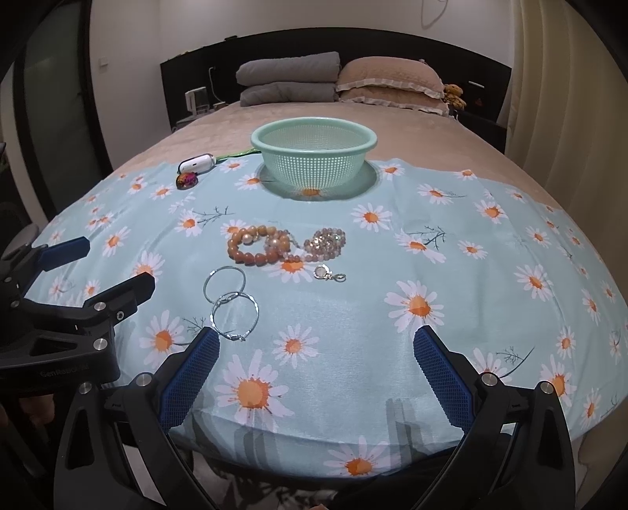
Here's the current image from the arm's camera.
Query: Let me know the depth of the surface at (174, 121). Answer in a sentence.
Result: Looking through the camera, the surface at (174, 121) is about 180.0 cm away.
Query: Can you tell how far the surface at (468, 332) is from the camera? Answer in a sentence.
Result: Seen from the camera, the surface at (468, 332) lies at a depth of 18.3 cm.
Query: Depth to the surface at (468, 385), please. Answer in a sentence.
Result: The estimated depth of the surface at (468, 385) from the camera is 6.2 cm.
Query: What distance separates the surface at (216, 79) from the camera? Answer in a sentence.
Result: From the viewpoint of this photo, the surface at (216, 79) is 148.0 cm away.
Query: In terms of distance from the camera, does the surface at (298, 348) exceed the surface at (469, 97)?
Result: No
